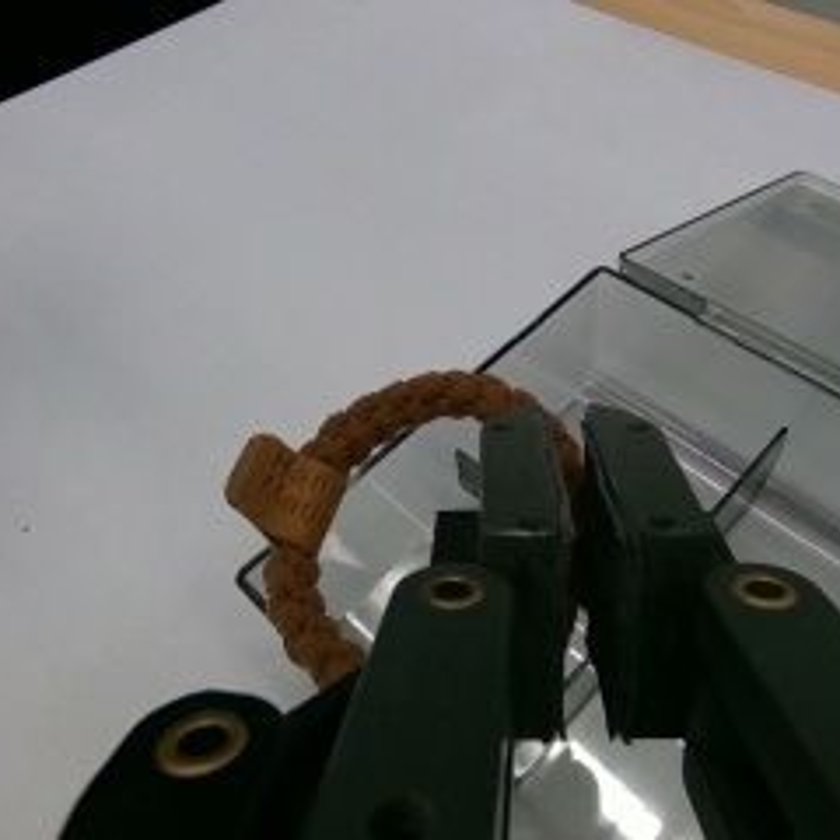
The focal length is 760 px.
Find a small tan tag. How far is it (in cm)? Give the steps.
Pixel: (285, 488)
Endpoints: (234, 470), (331, 518)
Size in the image = sqrt((331 - 234)**2 + (518 - 470)**2) = 108 px
Real size ~ 1.4 cm
Distance = focal length * real size / size in the image = 760 * 1.4 / 108 = 9.9 cm
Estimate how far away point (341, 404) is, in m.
0.241
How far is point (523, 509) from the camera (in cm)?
8.0
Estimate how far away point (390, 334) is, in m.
0.257
